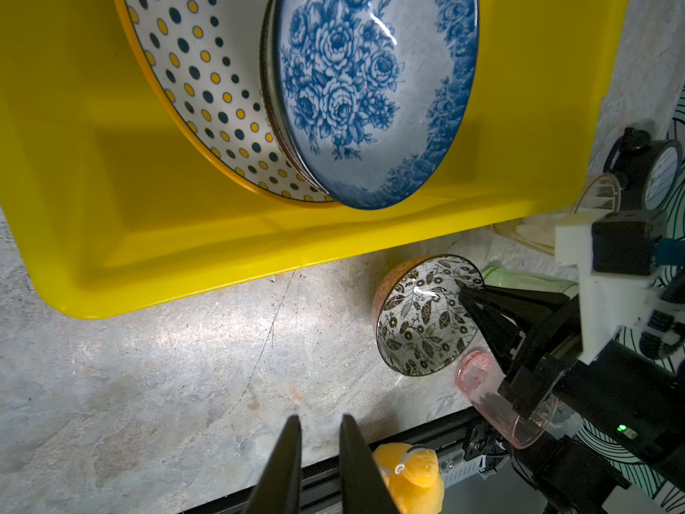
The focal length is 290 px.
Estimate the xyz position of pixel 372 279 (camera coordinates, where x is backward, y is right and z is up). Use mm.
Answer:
(-303, 29, -23)

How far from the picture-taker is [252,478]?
0.957 ft

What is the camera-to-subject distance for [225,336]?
9.50 inches

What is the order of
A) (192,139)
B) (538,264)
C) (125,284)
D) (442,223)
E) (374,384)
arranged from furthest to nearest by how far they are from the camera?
(538,264) > (374,384) > (442,223) > (192,139) > (125,284)

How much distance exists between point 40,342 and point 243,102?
202 mm

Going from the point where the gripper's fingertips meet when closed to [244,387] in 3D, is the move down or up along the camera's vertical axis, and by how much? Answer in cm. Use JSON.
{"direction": "down", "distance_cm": 6.1}

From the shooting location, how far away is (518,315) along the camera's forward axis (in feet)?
0.810

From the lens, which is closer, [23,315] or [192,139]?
[192,139]

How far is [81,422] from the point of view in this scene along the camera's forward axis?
0.661 feet

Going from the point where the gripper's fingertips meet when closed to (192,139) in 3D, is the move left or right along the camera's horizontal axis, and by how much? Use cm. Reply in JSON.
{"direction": "left", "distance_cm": 6.7}

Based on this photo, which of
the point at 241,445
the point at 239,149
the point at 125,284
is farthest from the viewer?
the point at 241,445

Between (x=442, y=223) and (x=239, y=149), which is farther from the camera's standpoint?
(x=442, y=223)

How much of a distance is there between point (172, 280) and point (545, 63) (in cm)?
32.0

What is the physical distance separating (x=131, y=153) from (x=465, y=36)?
7.91 inches

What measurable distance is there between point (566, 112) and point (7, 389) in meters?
0.455

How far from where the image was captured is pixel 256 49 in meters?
0.170

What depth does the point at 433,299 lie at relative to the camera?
12.68 inches

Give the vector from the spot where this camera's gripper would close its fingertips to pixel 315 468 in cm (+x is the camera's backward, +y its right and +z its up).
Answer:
(-24.1, -2.4, -18.0)

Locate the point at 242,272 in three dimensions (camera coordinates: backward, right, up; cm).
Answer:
(-13.6, -4.9, -0.7)

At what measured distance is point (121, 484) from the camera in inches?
8.93

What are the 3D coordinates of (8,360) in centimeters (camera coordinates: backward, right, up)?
(-17.2, -22.1, -6.4)

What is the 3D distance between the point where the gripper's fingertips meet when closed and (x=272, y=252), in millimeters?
79

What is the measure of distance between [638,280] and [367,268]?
18.7 cm

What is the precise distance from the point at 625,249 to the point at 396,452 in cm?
28.3

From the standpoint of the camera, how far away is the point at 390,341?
0.299m

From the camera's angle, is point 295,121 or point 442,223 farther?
point 442,223

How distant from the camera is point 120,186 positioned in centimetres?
17.6
